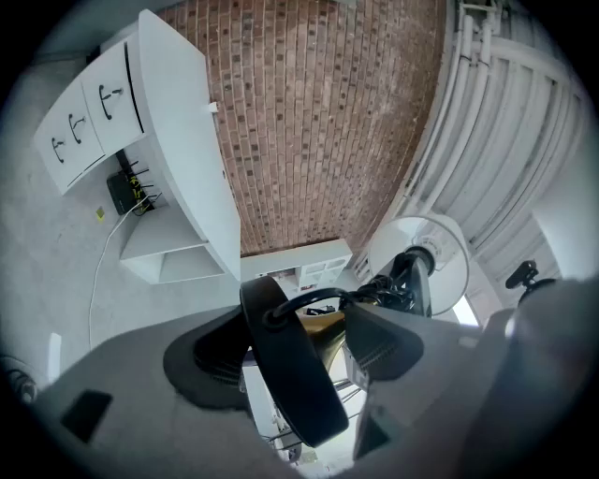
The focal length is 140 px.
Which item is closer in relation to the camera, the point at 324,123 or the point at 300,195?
the point at 324,123

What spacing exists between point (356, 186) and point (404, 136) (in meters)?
0.689

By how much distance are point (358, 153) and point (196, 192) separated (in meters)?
1.193

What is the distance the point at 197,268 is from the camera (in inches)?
32.61

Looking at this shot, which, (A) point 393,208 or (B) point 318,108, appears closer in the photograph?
(B) point 318,108

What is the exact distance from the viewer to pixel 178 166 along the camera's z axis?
0.328 metres

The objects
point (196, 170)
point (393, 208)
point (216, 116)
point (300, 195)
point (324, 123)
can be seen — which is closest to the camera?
point (196, 170)

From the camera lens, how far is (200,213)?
0.482 metres

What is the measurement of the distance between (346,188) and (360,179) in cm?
16.6

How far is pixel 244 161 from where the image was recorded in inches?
34.59

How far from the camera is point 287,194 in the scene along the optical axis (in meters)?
1.183

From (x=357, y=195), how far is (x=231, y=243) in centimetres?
127.5

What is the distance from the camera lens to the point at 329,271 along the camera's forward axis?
1.908 metres

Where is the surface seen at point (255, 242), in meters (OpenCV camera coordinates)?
(-0.499, 0.059, 1.536)

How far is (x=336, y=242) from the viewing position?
70.94 inches

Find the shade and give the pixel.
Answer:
(426, 262)

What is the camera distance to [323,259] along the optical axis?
162.1 cm

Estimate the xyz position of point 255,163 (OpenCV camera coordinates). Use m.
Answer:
(-0.316, -0.527, 0.909)
